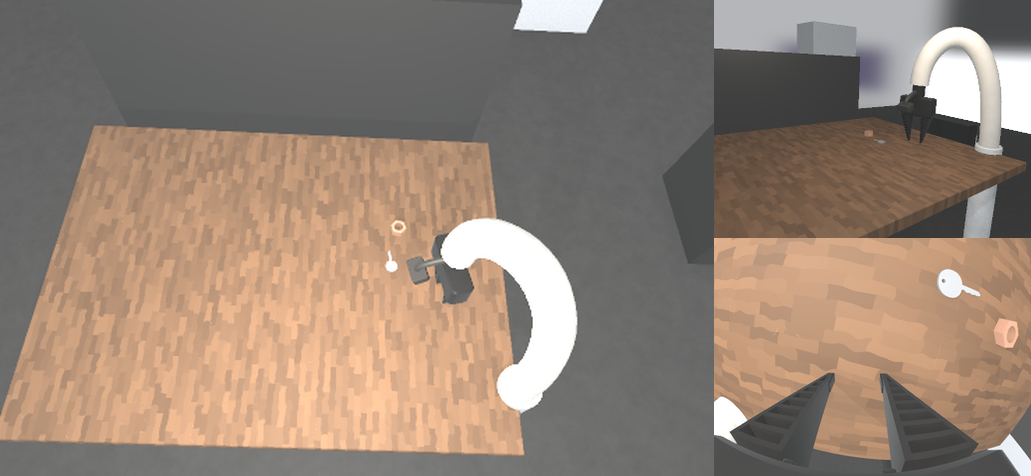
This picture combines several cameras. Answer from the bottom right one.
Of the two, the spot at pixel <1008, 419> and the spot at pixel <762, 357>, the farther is the spot at pixel <1008, 419>.
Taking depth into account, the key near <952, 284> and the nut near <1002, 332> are 8 cm apart.
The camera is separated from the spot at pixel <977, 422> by 18 cm.
